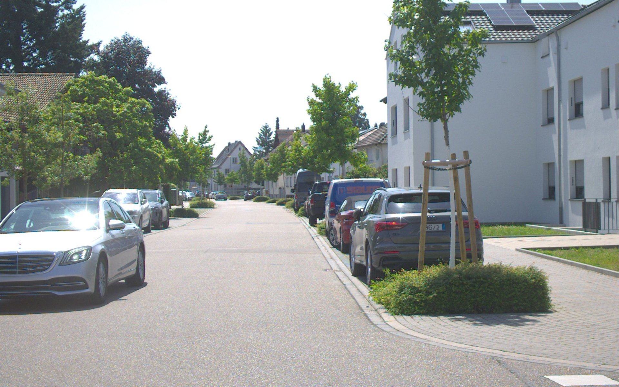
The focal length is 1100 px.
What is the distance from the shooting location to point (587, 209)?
38.6 meters

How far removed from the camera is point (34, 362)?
9.91 m

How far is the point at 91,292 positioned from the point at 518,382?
7.74 meters

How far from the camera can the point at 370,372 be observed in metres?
9.30

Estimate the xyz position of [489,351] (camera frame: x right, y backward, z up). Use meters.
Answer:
(1.75, -10.63, -1.54)

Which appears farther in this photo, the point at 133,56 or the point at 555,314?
the point at 133,56

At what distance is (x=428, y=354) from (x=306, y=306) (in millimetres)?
4800

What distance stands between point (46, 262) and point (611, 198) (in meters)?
25.0

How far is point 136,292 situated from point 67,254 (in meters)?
2.68

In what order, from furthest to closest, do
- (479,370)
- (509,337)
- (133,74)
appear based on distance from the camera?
(133,74), (509,337), (479,370)

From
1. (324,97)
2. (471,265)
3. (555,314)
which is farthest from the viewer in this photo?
(324,97)

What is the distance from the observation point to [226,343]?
36.6 ft

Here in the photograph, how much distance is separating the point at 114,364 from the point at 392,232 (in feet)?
26.1

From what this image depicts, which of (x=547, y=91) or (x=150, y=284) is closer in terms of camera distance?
(x=150, y=284)

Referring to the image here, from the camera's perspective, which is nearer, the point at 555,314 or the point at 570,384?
the point at 570,384

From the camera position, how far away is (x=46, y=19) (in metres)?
79.9

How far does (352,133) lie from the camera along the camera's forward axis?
1502 inches

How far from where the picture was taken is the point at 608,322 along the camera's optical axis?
1261 cm

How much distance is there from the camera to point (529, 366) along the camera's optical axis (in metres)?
9.80

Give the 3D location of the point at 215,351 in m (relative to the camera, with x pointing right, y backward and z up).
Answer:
(-0.89, -10.64, -1.54)

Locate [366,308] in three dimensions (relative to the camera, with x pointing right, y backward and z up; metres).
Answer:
(0.79, -14.82, -1.59)

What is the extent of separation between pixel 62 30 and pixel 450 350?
72133 mm

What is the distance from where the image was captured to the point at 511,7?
47493 mm
